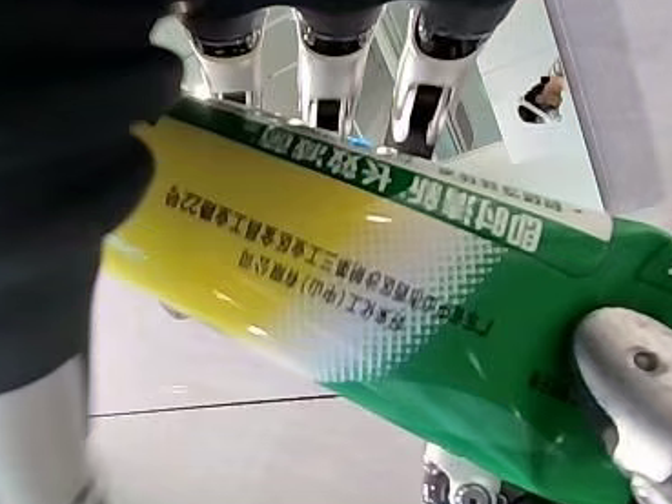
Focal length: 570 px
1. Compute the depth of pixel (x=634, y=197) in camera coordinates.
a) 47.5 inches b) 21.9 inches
b) 21.9 inches
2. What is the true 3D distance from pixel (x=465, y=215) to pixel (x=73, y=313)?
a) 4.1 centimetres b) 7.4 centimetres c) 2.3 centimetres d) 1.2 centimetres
b) 7.4 centimetres
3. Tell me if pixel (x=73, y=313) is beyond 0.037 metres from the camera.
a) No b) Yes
b) Yes
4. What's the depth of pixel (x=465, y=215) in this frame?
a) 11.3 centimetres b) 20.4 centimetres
a) 11.3 centimetres
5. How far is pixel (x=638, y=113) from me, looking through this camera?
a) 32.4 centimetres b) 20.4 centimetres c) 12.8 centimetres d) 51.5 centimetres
d) 51.5 centimetres
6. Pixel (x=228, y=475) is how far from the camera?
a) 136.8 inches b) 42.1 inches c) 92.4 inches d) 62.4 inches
b) 42.1 inches
